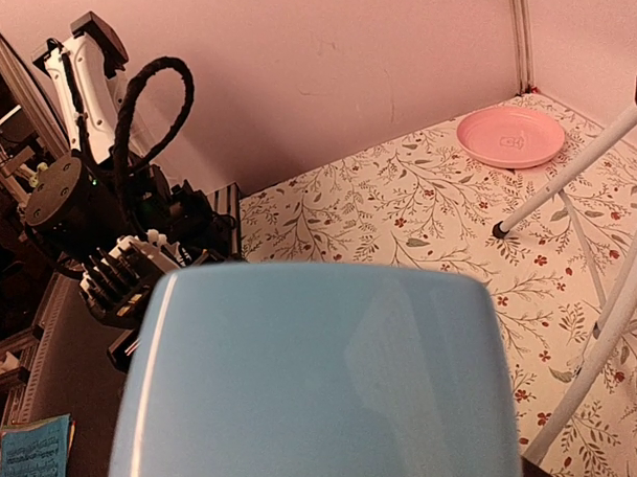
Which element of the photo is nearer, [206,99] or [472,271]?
[472,271]

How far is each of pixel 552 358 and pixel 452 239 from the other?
209 millimetres

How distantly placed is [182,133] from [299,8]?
1.103 feet

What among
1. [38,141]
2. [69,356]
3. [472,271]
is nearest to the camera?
[472,271]

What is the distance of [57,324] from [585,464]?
89.7cm

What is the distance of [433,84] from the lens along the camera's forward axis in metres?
0.70

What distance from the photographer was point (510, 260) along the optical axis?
39.7 centimetres

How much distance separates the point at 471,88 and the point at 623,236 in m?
0.51

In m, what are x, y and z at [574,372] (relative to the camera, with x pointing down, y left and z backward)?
(0.132, -0.251, -0.270)

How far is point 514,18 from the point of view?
61.4cm

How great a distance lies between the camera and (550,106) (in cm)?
60.7

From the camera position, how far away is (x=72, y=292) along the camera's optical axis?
0.68 m

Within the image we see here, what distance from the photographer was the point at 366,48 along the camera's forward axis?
632mm

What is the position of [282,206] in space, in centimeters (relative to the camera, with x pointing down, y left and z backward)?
(-5.7, 6.3, -63.3)

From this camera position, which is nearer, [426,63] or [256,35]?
[256,35]

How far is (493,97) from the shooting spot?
2.444 ft

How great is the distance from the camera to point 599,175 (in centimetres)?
43.4

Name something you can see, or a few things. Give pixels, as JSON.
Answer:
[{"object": "small blue card", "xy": [33, 453]}]
